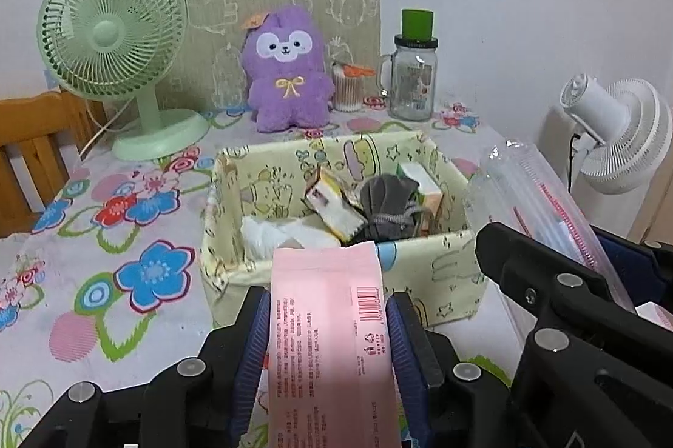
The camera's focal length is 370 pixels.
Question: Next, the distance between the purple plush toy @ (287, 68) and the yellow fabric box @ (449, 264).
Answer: The yellow fabric box lies at a distance from the purple plush toy of about 43.4 centimetres.

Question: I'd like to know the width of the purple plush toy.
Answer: Measured across, the purple plush toy comes to 13.1 centimetres.

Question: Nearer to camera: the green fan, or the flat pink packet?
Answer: Weighing the green fan against the flat pink packet for camera distance, the nearer is the flat pink packet.

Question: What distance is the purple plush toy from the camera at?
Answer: Relative to the camera, the purple plush toy sits at a depth of 55.7 centimetres.

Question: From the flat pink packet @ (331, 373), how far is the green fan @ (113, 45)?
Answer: From the flat pink packet to the green fan it is 46.6 centimetres.

